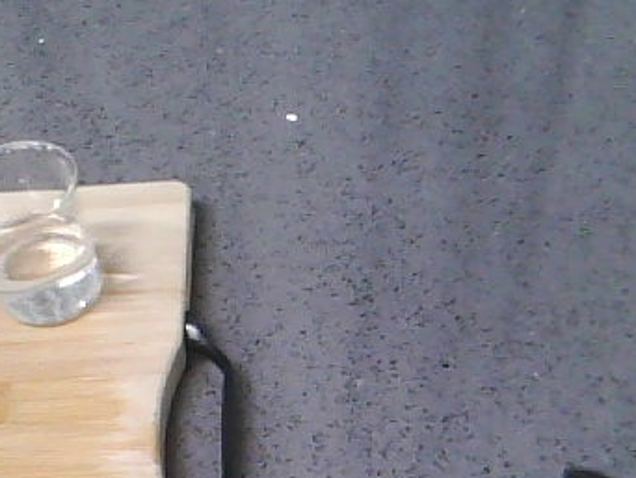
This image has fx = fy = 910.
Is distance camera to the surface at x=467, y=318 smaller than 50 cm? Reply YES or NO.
YES
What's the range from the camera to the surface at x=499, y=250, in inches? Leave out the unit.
16.2
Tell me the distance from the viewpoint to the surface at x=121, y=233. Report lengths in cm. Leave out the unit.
40.2
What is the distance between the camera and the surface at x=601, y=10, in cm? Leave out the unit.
55.4
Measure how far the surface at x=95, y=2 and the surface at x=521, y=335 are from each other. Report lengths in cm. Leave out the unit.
36.4
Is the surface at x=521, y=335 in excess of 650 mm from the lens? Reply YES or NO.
NO
